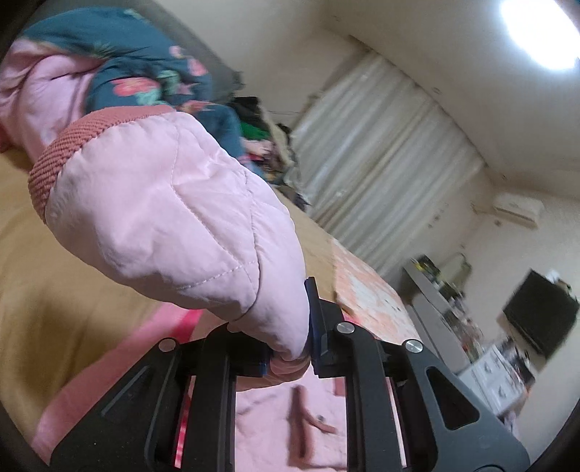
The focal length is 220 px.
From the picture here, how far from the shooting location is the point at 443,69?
55.89 inches

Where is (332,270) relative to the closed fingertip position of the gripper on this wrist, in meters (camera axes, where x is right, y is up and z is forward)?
(0.210, -0.157, 0.935)

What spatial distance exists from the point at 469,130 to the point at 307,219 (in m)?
2.520

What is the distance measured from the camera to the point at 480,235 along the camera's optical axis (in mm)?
2122

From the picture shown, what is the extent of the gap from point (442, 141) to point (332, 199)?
1.701 metres

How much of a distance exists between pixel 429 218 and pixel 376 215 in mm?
735

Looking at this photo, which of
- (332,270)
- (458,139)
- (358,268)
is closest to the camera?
(332,270)

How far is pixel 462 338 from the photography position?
139.7 centimetres

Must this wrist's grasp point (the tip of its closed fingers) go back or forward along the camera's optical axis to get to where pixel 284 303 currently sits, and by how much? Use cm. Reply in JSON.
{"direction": "back", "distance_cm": 6.7}

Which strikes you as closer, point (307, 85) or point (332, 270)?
point (332, 270)

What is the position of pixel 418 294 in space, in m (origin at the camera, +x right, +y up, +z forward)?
(1.440, -0.712, 2.123)

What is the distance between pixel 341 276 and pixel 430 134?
237.8 centimetres

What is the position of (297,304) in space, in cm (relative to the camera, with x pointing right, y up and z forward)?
(0.2, -2.3, 6.8)

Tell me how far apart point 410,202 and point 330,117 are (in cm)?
142.8

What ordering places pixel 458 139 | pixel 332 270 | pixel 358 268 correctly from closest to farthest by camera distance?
pixel 332 270, pixel 358 268, pixel 458 139

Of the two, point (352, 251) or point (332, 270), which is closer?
point (332, 270)

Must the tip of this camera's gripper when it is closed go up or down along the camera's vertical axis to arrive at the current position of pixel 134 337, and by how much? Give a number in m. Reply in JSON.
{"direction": "down", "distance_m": 0.121}

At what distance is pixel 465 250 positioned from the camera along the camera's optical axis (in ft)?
7.377

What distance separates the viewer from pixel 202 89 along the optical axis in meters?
0.614

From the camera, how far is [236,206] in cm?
6.1

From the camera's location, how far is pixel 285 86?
2393mm

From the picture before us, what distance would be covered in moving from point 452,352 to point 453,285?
1.075m

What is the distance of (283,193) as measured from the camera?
92.15 inches

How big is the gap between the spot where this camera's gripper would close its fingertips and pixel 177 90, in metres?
0.682

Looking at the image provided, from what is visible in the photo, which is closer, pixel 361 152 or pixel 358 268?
pixel 358 268

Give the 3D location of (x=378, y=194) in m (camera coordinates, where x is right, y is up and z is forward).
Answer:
(1.078, 0.440, 2.519)

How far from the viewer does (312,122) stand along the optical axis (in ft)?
7.912
